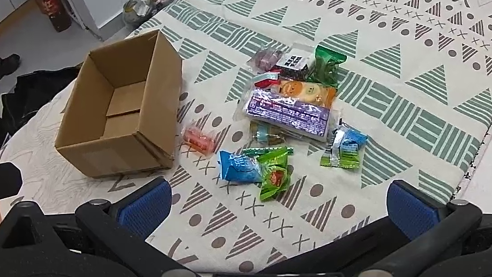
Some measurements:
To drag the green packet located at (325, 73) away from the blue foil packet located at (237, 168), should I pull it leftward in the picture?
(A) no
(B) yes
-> A
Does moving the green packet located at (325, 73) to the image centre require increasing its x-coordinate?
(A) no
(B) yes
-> A
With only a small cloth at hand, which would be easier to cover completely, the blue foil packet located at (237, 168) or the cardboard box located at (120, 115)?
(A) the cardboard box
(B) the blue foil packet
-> B
